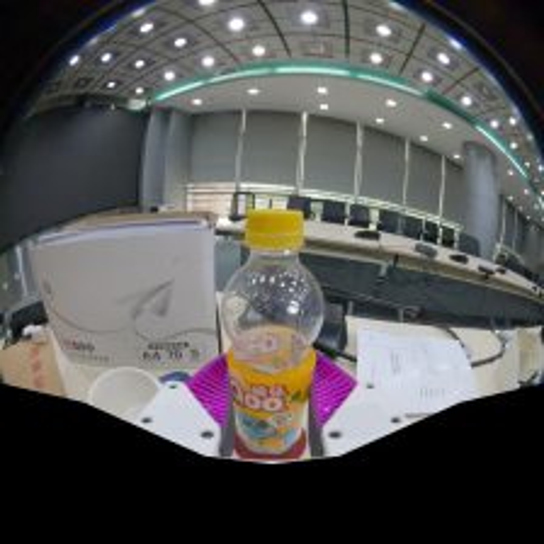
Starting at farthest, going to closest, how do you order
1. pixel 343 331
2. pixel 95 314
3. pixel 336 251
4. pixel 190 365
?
pixel 336 251, pixel 343 331, pixel 190 365, pixel 95 314

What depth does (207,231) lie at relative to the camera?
0.738 feet

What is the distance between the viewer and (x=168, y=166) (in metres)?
3.657

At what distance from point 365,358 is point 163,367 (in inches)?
13.07

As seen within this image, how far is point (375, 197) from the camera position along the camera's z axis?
14.745 ft

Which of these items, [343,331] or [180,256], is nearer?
[180,256]

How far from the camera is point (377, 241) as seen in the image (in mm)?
1465

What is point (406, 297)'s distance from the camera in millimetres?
1600

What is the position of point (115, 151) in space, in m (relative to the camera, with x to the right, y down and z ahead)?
(-2.898, -2.208, 2.564)

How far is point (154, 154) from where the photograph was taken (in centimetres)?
337.3

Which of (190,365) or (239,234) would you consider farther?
(239,234)

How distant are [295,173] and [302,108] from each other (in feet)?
5.298

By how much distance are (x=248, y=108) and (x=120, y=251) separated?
16.957 feet

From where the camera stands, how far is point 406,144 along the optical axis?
12.778 feet

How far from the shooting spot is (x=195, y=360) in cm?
28.8

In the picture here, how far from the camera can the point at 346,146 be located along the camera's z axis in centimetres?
413.8

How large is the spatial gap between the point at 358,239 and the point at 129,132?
442.5 centimetres

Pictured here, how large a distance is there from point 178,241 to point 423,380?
1.410ft

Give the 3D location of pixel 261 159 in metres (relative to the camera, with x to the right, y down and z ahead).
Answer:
(-0.256, -2.558, 4.361)

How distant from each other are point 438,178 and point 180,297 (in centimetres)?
663.0

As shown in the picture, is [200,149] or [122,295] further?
[200,149]

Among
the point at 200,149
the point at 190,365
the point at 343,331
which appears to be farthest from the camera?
the point at 200,149

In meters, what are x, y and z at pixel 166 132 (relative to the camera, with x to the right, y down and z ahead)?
(-2.245, -2.946, 3.333)
